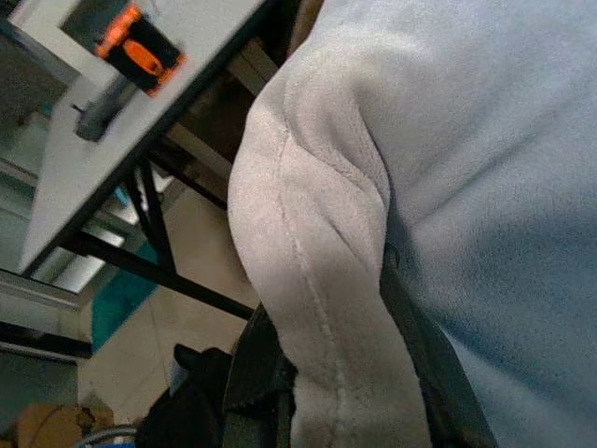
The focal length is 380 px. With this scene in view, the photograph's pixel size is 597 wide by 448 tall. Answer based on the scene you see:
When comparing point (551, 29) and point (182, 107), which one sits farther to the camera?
point (182, 107)

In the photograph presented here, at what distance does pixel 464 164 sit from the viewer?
0.09 meters

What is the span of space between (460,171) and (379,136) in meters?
0.02

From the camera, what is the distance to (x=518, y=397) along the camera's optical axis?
0.270 feet

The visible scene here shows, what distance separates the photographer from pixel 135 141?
1.752ft

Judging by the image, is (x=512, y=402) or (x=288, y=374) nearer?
(x=288, y=374)

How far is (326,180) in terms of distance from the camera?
7.1 cm

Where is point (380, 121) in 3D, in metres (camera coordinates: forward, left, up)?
(0.086, -0.018, 0.023)

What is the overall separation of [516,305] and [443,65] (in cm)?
5.7

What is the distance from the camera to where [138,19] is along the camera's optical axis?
504 millimetres

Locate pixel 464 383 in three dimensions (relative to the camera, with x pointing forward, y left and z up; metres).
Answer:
(0.065, -0.028, -0.028)

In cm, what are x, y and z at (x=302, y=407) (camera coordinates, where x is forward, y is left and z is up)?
(5.8, 0.0, -2.8)

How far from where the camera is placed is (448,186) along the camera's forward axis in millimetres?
91

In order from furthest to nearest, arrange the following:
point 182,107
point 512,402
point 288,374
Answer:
1. point 182,107
2. point 512,402
3. point 288,374

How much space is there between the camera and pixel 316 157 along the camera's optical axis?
0.08 m

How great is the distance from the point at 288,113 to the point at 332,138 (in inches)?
0.46

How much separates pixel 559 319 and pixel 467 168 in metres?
0.04

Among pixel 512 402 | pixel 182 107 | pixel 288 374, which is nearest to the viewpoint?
pixel 288 374

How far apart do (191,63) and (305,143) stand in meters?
0.54

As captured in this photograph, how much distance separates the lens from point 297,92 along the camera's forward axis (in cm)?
8.3

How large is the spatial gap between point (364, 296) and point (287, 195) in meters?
0.02

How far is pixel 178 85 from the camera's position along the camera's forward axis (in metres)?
0.53
